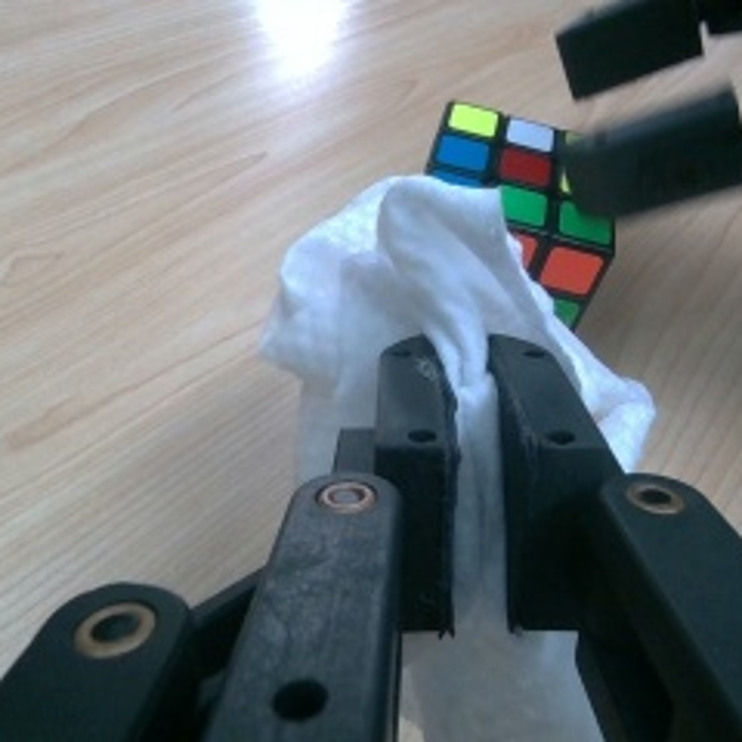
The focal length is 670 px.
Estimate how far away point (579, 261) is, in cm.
19.0
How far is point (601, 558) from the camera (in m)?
0.069
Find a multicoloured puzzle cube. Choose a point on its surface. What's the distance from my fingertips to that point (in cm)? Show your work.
Where the fingertips would meet: pixel (459, 410), depth: about 11.2 cm
Multicoloured puzzle cube: pixel (493, 149), depth: about 19.7 cm
Ahead = object depth - fingertip depth = 19.7 - 11.2 = 8.5 cm
Right of the fingertips: about 1.8 cm
Down from the fingertips: about -7.2 cm
Straight-line distance = sqrt(ahead^2 + right^2 + down^2) = sqrt(8.5^2 + 1.8^2 + (-7.2)^2) = 11.3 cm
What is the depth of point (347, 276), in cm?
10.5
